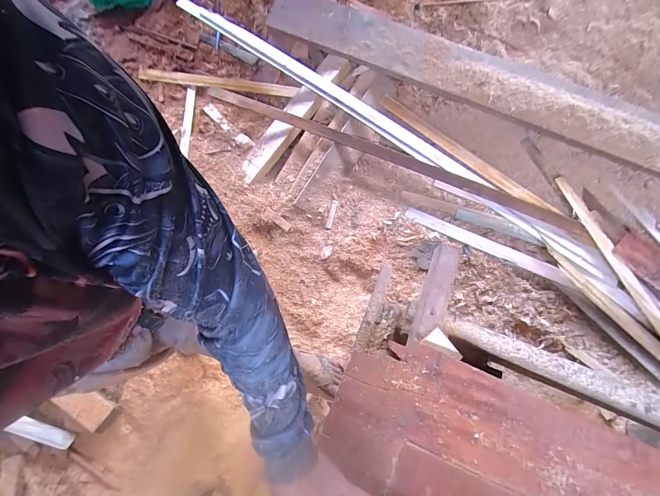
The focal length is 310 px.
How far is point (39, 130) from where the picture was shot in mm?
128

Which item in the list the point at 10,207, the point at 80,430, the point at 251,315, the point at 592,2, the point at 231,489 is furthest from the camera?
the point at 592,2

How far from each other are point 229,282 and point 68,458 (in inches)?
48.85

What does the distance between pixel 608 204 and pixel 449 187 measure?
62.5 centimetres

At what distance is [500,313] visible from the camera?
122.4 cm

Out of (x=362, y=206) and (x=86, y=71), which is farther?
(x=362, y=206)

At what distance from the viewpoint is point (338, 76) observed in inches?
59.63

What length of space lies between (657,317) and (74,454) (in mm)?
2072

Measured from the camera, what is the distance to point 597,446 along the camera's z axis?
1.848 feet

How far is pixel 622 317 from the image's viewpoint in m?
1.174

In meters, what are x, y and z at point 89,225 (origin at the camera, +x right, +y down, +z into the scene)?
(-0.131, -0.012, 0.168)

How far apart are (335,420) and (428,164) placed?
1.097 metres

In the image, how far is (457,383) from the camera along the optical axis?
0.586m

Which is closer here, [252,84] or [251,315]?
[251,315]

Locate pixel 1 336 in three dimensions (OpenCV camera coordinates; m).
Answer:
(-0.213, 0.057, 0.201)

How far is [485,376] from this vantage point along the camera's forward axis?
0.595 meters

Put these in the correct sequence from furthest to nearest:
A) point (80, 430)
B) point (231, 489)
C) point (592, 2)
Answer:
1. point (592, 2)
2. point (80, 430)
3. point (231, 489)

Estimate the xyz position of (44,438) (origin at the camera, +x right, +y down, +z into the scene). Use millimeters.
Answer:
(-931, 622, 1011)

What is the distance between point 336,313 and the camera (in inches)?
46.35

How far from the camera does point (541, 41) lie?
1341 mm

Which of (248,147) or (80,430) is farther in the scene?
(248,147)

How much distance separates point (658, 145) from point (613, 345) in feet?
2.472

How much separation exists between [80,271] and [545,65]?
5.684 ft
